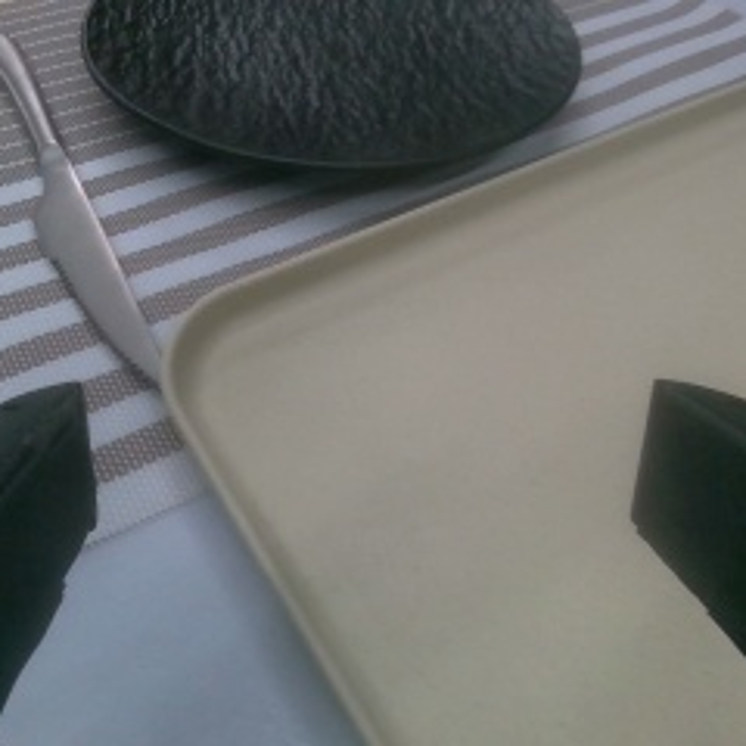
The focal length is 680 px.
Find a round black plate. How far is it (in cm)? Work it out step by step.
Location: (355, 85)
Opposite edges: (97, 83), (576, 83)
Span in pixels = 576 − 97 = 479 px
Actual span ≈ 18.3 cm
Depth = focal length × actual span ÷ span in pixels = 680 × 18.3 ÷ 479 = 26.0 cm
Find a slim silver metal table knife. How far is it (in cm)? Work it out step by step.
Location: (73, 240)
Opposite edges: (35, 222), (86, 198)
Span in pixels = √((86 − 35)² + (222 − 198)²) = 56 px
Actual span ≈ 1.9 cm
Depth = focal length × actual span ÷ span in pixels = 680 × 1.9 ÷ 56 = 23.1 cm
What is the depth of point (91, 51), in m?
0.264
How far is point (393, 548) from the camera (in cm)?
16.6
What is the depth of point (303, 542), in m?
0.166
